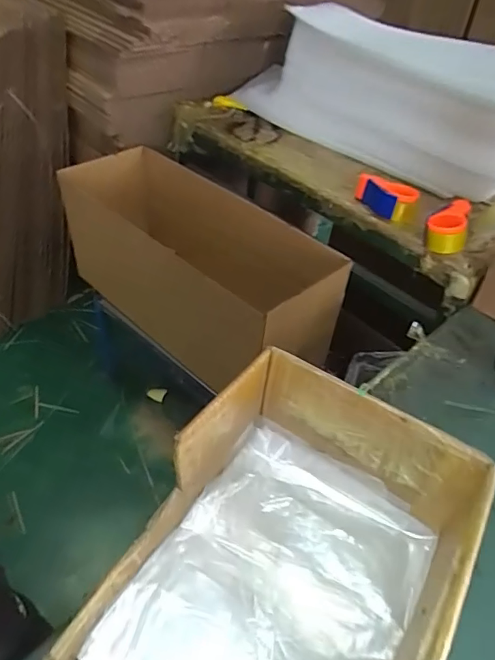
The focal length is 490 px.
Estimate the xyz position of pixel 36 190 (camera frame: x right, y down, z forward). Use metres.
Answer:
(-0.697, -0.461, 1.612)

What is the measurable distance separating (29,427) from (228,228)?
0.93 meters

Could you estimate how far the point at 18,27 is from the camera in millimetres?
1313

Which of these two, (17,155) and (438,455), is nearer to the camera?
(438,455)

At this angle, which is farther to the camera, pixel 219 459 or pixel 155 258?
pixel 155 258

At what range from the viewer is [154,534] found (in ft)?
1.88

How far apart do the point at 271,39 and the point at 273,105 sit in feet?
0.74

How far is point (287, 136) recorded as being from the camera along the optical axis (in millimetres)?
1440

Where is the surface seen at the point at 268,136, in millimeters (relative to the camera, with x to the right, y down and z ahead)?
(64, -577, 1452)

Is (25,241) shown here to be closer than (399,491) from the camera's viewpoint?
No

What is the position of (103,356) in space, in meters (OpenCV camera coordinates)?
(-0.547, 0.103, 1.862)

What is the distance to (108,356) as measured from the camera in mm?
1868

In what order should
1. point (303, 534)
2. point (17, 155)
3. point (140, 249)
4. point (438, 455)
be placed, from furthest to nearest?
point (17, 155) → point (140, 249) → point (303, 534) → point (438, 455)

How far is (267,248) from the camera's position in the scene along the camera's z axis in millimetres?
1312

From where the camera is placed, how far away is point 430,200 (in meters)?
1.24

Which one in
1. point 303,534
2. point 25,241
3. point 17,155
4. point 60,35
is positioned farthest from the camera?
point 25,241

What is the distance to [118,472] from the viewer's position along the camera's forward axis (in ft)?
5.08

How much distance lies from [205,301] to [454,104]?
720mm

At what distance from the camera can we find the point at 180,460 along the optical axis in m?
0.54

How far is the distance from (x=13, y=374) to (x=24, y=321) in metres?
0.21

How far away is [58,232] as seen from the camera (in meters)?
1.72

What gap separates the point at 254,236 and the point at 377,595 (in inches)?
37.02

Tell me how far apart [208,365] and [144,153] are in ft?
2.20
